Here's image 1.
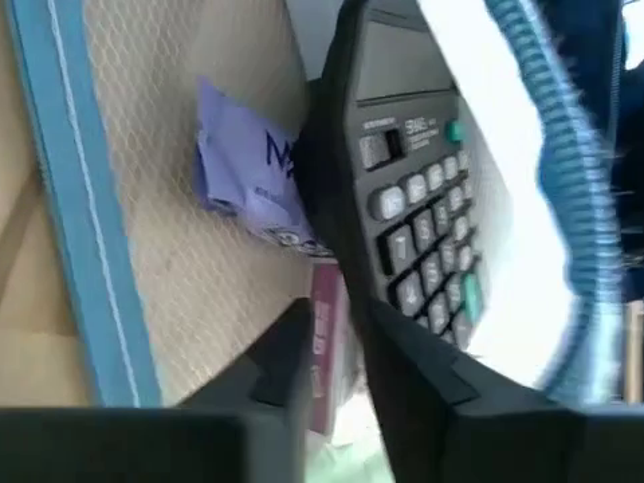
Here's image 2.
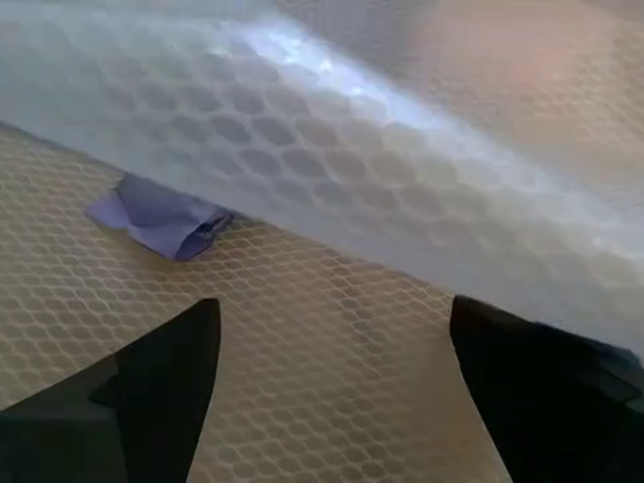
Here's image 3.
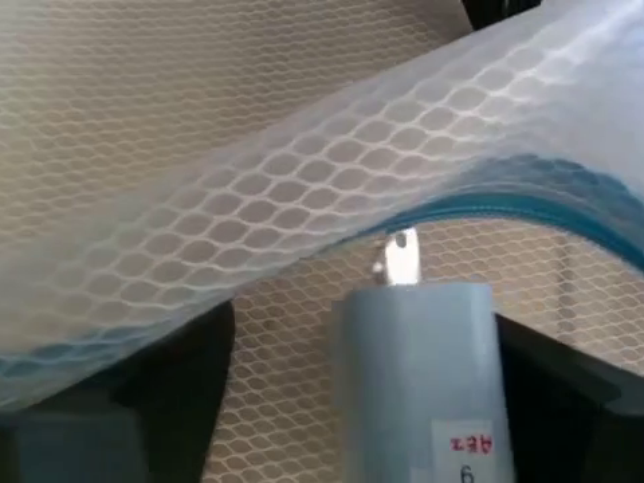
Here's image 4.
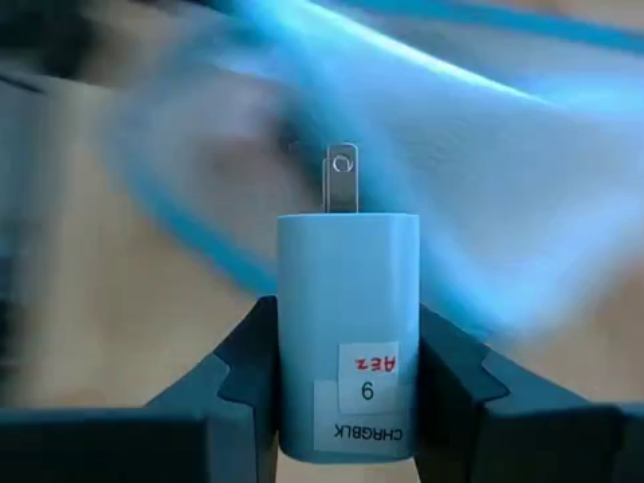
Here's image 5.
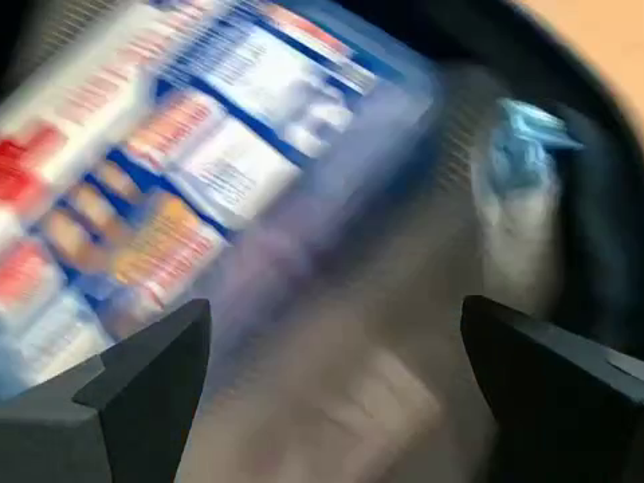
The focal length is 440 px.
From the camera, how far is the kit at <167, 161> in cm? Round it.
13

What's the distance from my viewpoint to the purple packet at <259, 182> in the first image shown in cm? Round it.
13

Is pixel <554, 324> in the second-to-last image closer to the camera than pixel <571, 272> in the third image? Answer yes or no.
No.

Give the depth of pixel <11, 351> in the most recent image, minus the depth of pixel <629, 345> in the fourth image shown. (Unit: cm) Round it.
-7

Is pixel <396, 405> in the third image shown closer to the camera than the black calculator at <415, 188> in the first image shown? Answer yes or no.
Yes.

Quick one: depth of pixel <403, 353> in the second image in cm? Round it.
12

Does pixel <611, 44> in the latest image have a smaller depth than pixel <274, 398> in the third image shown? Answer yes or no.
No.

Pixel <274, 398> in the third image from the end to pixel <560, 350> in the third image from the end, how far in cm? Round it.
7

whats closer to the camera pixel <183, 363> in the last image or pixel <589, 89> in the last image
pixel <183, 363> in the last image

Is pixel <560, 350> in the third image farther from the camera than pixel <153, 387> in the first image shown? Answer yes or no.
No.

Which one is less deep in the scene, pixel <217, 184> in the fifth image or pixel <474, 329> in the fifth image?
pixel <474, 329> in the fifth image

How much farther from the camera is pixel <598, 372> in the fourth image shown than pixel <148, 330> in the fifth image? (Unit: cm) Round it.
10

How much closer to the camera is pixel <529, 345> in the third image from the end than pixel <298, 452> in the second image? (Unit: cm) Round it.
4

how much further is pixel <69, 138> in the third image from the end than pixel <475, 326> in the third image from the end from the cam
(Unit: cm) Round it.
4

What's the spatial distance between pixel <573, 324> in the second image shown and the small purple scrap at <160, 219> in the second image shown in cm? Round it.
12

